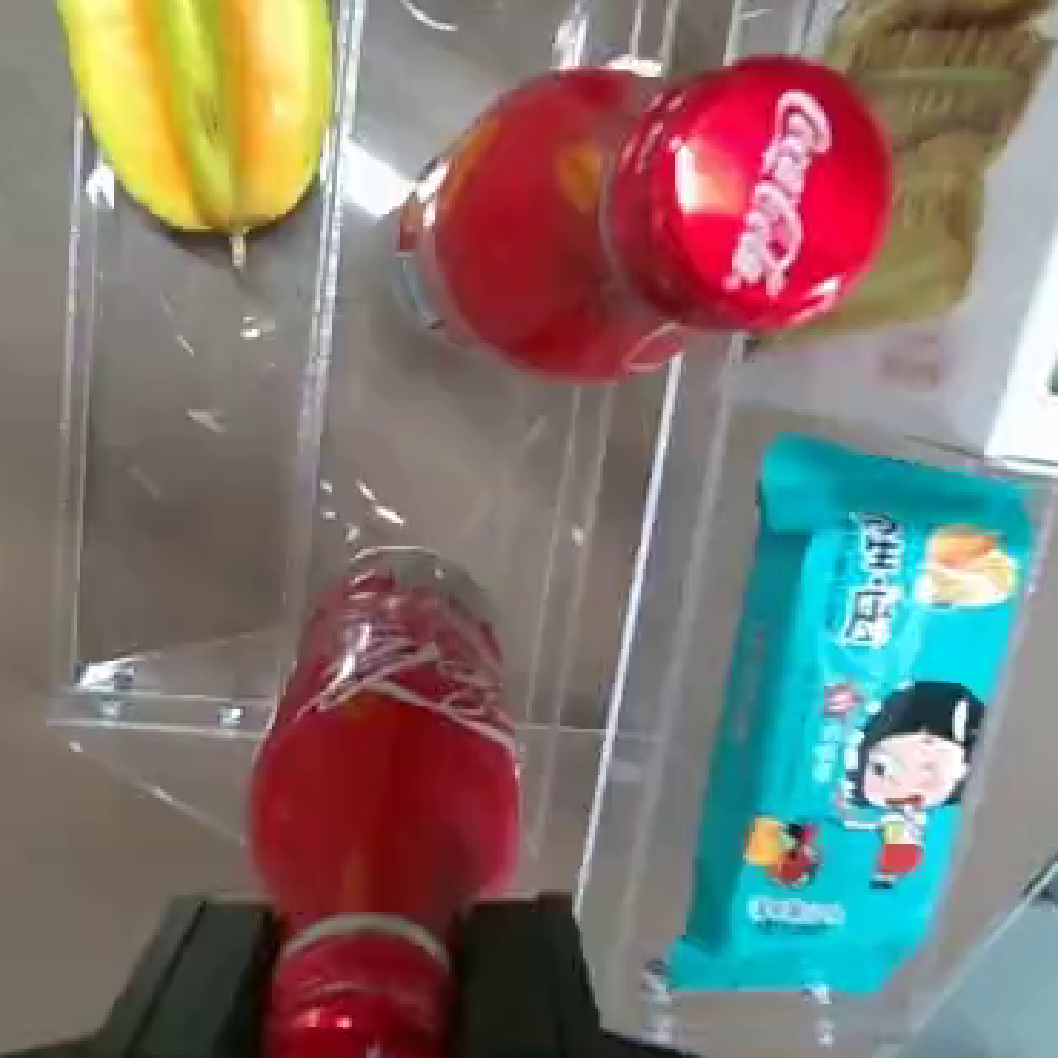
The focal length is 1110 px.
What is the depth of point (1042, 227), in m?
0.14
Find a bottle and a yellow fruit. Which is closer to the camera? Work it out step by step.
Bottle: pixel (616, 213), depth ≈ 12.4 cm
Yellow fruit: pixel (195, 21), depth ≈ 27.5 cm
Depths: 12.4 < 27.5
Closer: bottle
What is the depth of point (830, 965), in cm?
23.6
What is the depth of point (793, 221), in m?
0.11
